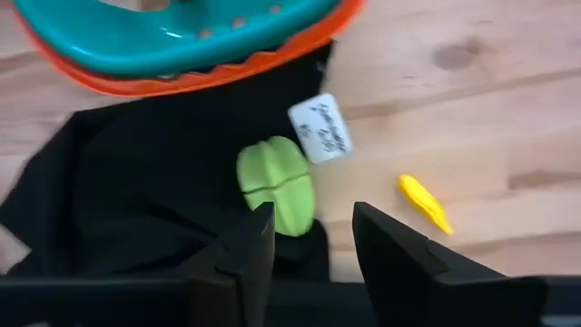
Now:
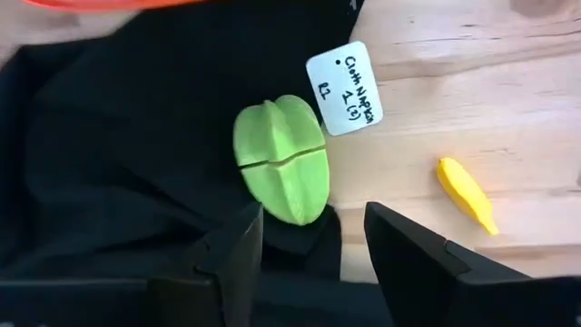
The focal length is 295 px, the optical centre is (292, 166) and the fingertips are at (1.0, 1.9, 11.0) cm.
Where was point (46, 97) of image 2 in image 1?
[92, 149]
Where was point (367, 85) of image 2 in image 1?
[337, 124]
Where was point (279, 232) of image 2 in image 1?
[278, 244]
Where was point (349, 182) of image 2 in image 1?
[330, 199]
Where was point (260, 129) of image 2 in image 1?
[258, 163]
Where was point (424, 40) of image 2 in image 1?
[374, 89]
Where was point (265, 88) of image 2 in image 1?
[258, 131]
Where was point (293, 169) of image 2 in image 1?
[285, 192]
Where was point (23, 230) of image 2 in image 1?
[69, 257]
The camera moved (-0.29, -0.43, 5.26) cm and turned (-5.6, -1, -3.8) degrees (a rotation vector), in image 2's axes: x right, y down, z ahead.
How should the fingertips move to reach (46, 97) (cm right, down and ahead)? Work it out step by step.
Same point in image 1: (92, 149)
Lens distortion: small
Corrected for the turn = (92, 149) rotated by (5.6, 1, 3.8) degrees = (99, 107)
Disparity in x = 99 - 46 = 53 px
Pixels from centre = 99 - 292 = -193 px
Depth = (focal length · move right - pixels from centre · move ahead) / disparity = (295 · (-0.29) - (-193) · 5.26) / 53 = (-85.55 - (-1015.18)) / 53 = 929.63 / 53 = 17.5 cm
Right of the camera ≈ -14.8 cm
Down from the camera ≈ -4.1 cm
Offset = (right, down, depth) - fingertips = (-14.8, -4.1, 17.5) - (1.0, 1.9, 11.0) = (-15.8, -6.0, 6.5) cm
Between the fingers? no
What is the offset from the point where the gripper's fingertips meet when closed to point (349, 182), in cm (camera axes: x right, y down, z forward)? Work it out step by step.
Same point in image 1: (330, 199)
Lens distortion: small
Corrected for the turn = (330, 199) rotated by (5.6, 1, 3.8) degrees = (334, 173)
Disparity in x = 334 - 349 = -15 px
Pixels from centre = 334 - 292 = 42 px
Depth = (focal length · move right - pixels from centre · move ahead) / disparity = (295 · (-0.29) - 42 · 5.26) / (-15) = (-85.55 - 220.92) / (-15) = -306.47 / (-15) = 20.4 cm
Right of the camera = (x - centre x) · depth / focal length = (349 - 292) · 20.4 / 295 = 3.9 cm
Down from the camera = (y - centre y) · depth / focal length = (182 - 166) · 20.4 / 295 = 1.1 cm
Offset = (right, down, depth) - fingertips = (3.9, 1.1, 20.4) - (1.0, 1.9, 11.0) = (2.9, -0.8, 9.4) cm
Between the fingers? no
